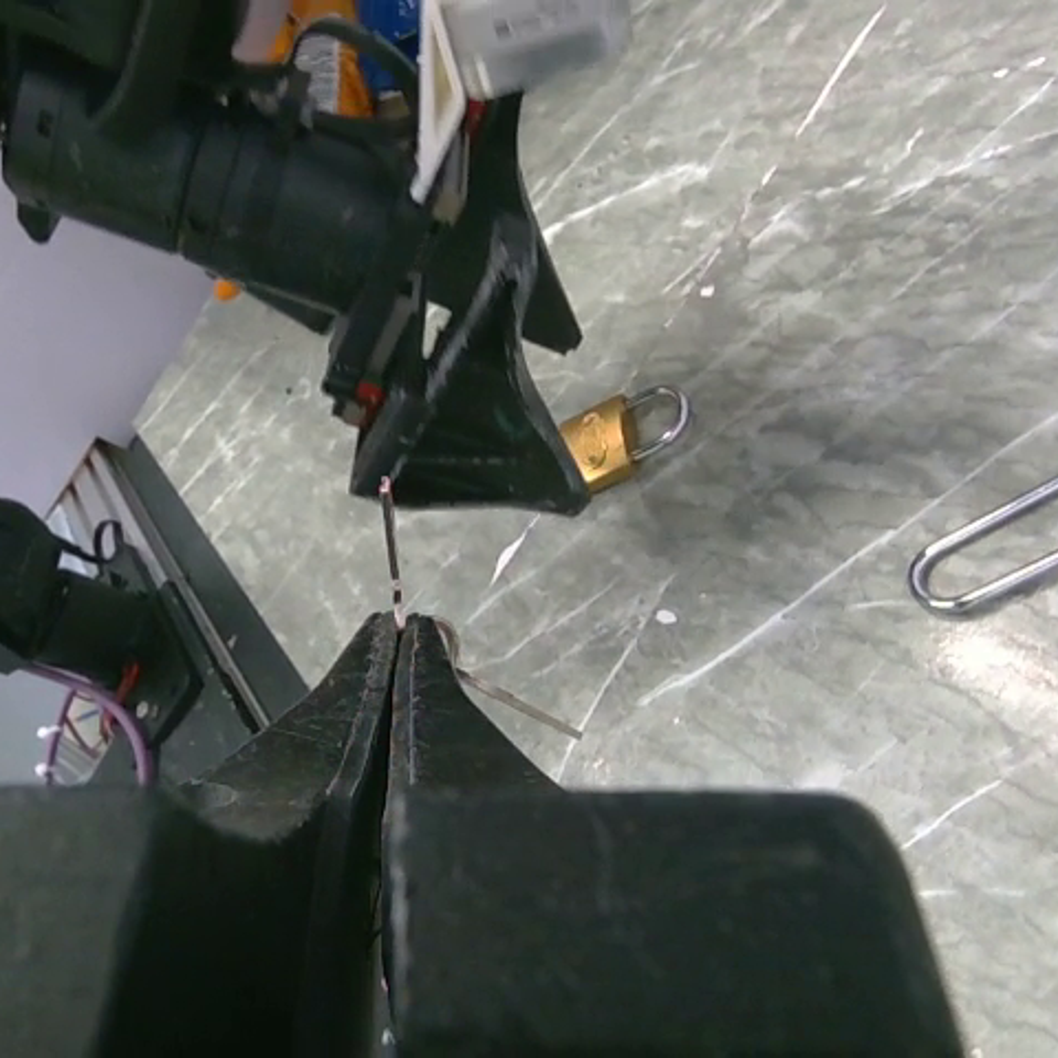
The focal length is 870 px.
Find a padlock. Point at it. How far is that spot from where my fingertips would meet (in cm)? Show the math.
Where the fingertips would meet: at (401, 632), depth: about 14.9 cm
Padlock: at (605, 435), depth: about 35.3 cm
Ahead = object depth - fingertip depth = 35.3 - 14.9 = 20.4 cm
Right of the fingertips: about 7.5 cm
Down from the fingertips: about -5.5 cm
Straight-line distance = sqrt(ahead^2 + right^2 + down^2) = sqrt(20.4^2 + 7.5^2 + (-5.5)^2) = 22.4 cm
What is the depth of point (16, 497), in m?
0.805
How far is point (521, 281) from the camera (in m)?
0.225
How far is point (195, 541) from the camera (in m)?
0.604
